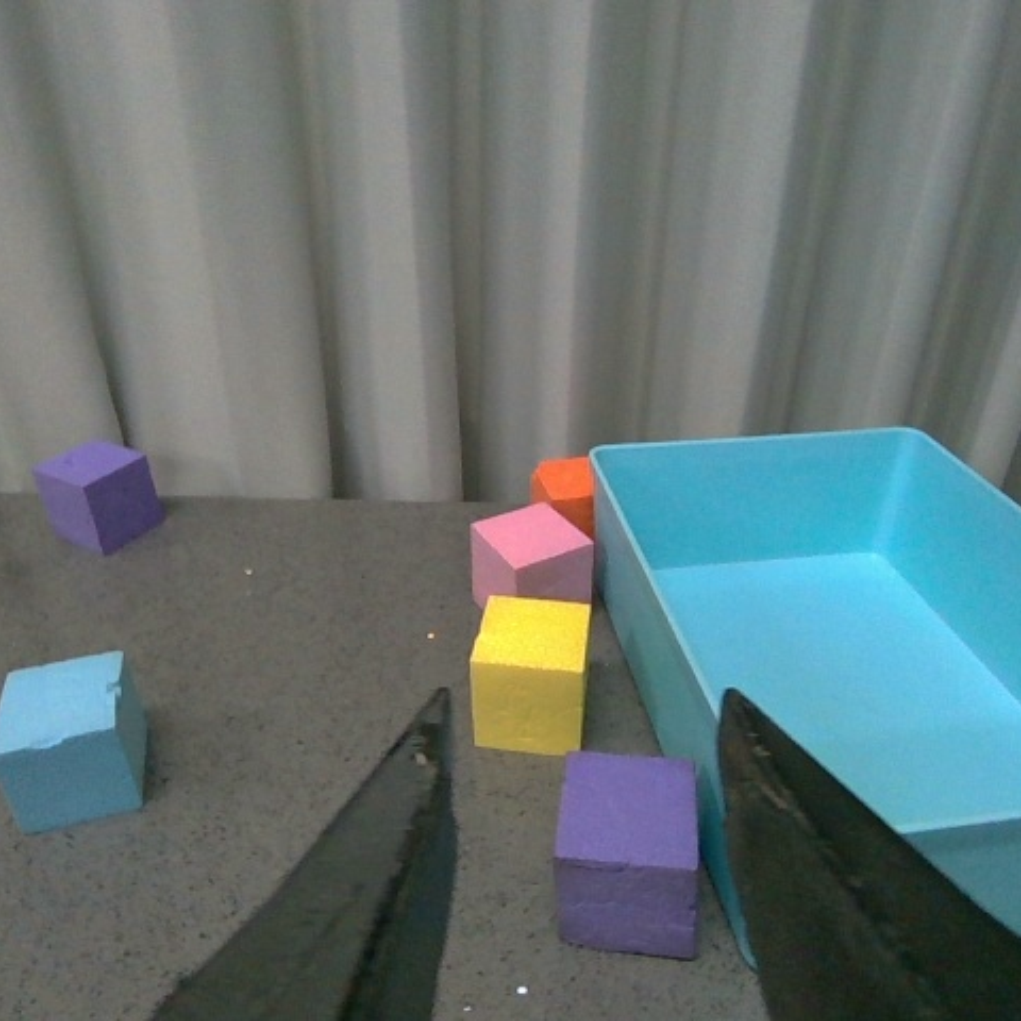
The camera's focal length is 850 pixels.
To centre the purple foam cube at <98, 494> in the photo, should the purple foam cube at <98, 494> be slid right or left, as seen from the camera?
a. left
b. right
b
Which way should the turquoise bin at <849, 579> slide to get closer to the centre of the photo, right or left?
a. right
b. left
b
